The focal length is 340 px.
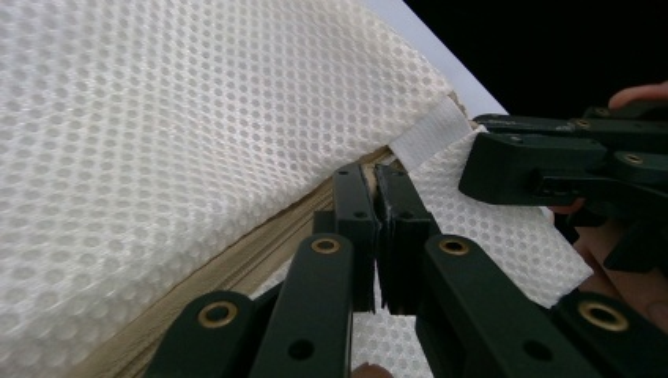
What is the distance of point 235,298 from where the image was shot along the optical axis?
62mm

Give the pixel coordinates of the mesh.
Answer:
(156,118)

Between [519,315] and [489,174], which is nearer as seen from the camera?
[519,315]

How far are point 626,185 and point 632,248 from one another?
0.136ft

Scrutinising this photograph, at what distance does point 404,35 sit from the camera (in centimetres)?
24.8

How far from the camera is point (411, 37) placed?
0.834ft

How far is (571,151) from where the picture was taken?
0.347 feet

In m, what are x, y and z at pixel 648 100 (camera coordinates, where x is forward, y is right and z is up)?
(0.134, 0.124, 0.035)

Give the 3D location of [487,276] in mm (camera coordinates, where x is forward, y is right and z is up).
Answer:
(62, 28, -16)

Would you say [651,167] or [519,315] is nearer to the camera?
[519,315]

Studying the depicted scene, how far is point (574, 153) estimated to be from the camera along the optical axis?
10.6 cm

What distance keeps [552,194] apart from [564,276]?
0.039 meters

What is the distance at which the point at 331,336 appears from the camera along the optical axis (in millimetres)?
54

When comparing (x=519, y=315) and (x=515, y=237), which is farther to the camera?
(x=515, y=237)

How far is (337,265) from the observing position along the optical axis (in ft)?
0.228

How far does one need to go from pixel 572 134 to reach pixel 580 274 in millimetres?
54

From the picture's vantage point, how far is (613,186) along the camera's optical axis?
108 millimetres

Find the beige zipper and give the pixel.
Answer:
[260,260]
